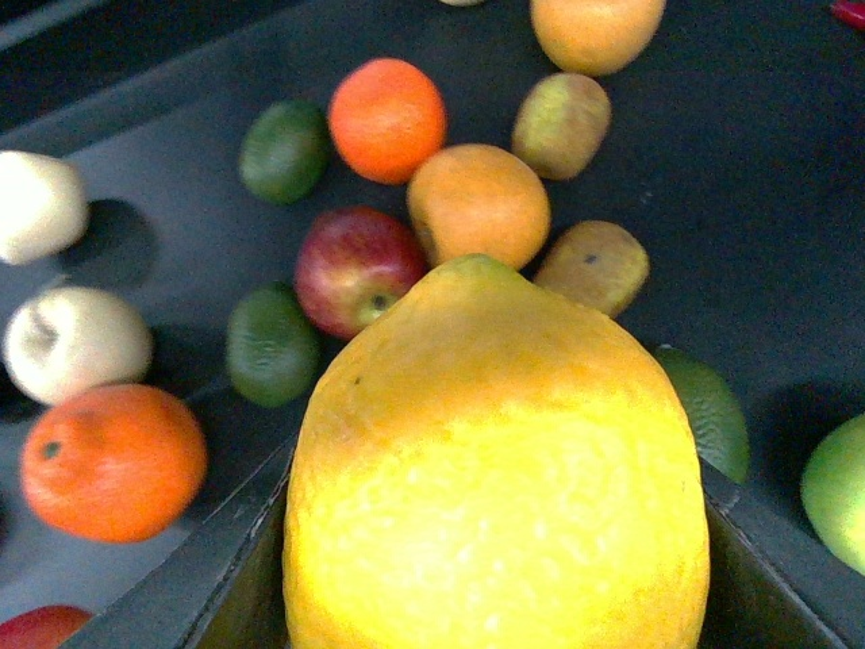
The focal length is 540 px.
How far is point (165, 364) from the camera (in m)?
0.397
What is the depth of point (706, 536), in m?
0.071
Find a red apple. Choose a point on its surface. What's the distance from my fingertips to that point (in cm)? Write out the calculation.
Where the fingertips would meet: pixel (475, 451), depth ≈ 10.0 cm
Red apple: pixel (361, 260), depth ≈ 31.7 cm
Forward = object depth − fingertip depth = 31.7 − 10.0 = 21.7 cm
Right of the fingertips ≈ -5.0 cm
Down from the fingertips ≈ -6.4 cm
Distance = √(forward² + right² + down²) = √(21.7² + (-5.0)² + (-6.4)²) = 23.2 cm
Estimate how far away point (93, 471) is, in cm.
29.2
